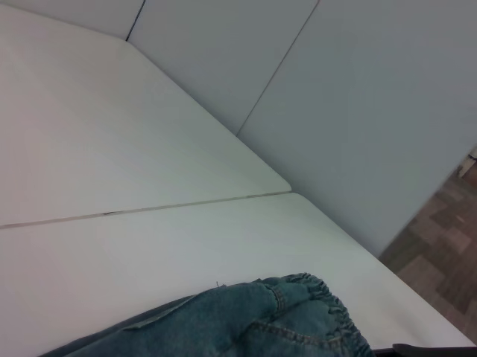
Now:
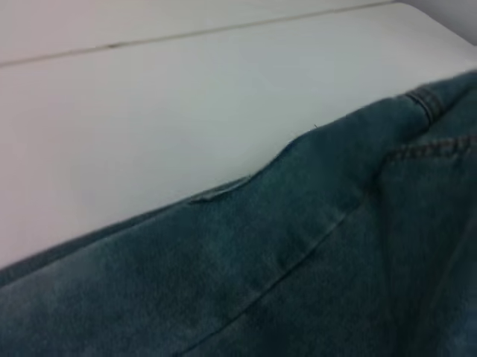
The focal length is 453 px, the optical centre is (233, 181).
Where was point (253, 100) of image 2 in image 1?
[202, 261]
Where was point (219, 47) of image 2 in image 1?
[178, 219]
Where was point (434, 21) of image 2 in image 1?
[319, 210]
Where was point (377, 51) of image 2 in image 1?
[281, 231]
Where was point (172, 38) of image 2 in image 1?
[148, 210]
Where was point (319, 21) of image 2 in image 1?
[243, 205]
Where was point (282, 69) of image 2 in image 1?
[219, 239]
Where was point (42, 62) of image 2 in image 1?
[66, 222]
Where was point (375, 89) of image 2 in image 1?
[280, 259]
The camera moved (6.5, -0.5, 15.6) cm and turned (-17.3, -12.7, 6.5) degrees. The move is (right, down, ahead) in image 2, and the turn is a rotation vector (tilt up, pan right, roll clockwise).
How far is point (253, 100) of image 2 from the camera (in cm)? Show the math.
In image 1: (202, 261)
Lens distortion: small
With the camera's turn undone = (202, 261) rotated by (17.3, 12.7, -6.5) degrees = (305, 120)
Parallax in x = 305 - 253 = 52 px
Pixels from centre = 305 - 233 = 72 px
Depth = (focal length * move right - pixels from centre * move ahead) / parallax = (453 * 6.5 - 72 * 15.6) / 52 = (2944.5 - 1123.2) / 52 = 1821.3 / 52 = 35.0 cm
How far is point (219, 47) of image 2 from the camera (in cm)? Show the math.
In image 1: (178, 219)
Lens distortion: small
With the camera's turn undone = (178, 219) rotated by (17.3, 12.7, -6.5) degrees = (276, 81)
Parallax in x = 276 - 219 = 57 px
Pixels from centre = 276 - 233 = 43 px
Depth = (focal length * move right - pixels from centre * move ahead) / parallax = (453 * 6.5 - 43 * 15.6) / 57 = (2944.5 - 670.8) / 57 = 2273.7 / 57 = 39.9 cm
